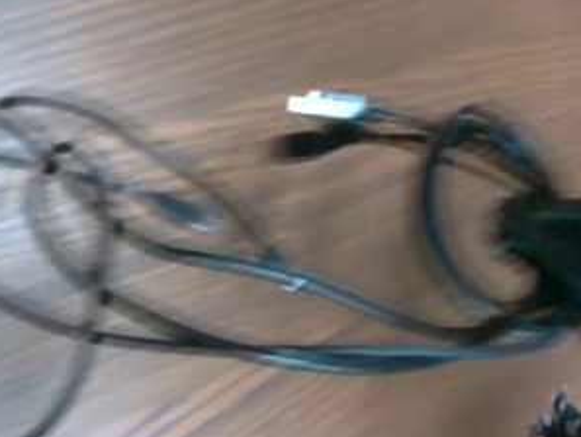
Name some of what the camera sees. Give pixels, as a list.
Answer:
- cables (198, 259)

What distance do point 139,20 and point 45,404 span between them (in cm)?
23.0

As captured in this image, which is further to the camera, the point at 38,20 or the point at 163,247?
the point at 163,247

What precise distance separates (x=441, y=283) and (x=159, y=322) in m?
0.233

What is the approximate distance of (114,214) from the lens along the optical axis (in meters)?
0.366

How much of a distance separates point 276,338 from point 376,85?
19.9cm

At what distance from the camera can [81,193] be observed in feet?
1.167

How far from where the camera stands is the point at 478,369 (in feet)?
1.722

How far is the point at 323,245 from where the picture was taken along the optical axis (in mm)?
447

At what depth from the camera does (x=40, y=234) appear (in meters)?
0.343

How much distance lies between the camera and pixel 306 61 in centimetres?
44.3

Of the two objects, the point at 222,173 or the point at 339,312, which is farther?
the point at 339,312

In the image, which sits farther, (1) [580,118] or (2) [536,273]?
(1) [580,118]

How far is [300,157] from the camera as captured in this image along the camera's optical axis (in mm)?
438

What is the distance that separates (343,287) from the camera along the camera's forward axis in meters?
0.455

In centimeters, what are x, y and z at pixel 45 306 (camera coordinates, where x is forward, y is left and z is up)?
(34.4, 13.6, -4.9)

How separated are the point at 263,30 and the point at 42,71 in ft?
0.493

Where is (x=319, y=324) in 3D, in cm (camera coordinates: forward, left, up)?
(44.3, -1.9, -7.3)
